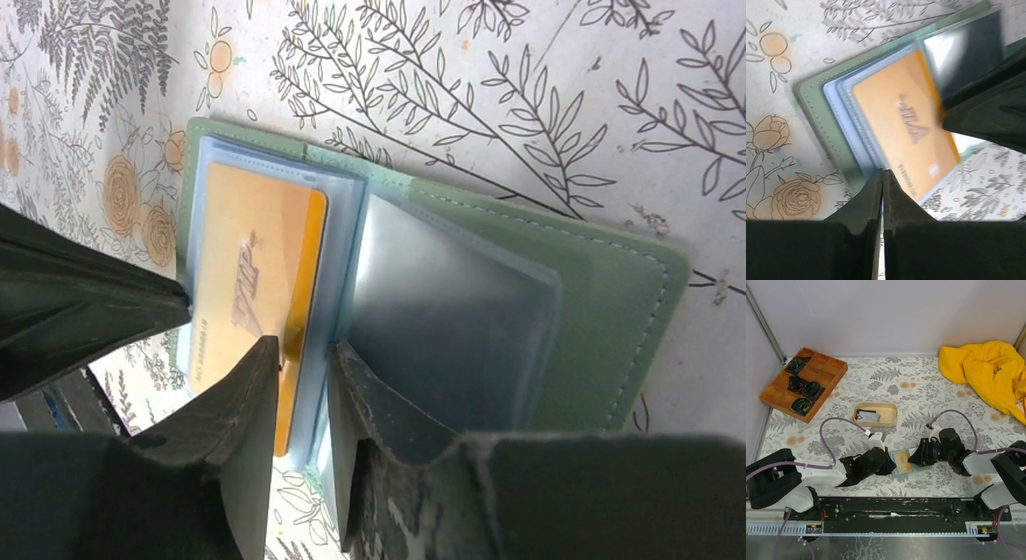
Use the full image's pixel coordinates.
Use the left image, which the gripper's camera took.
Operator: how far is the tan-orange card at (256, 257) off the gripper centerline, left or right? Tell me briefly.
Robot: Looks like 15 mm to the left.
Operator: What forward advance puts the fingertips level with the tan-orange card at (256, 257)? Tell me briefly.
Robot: Around 27 mm forward.
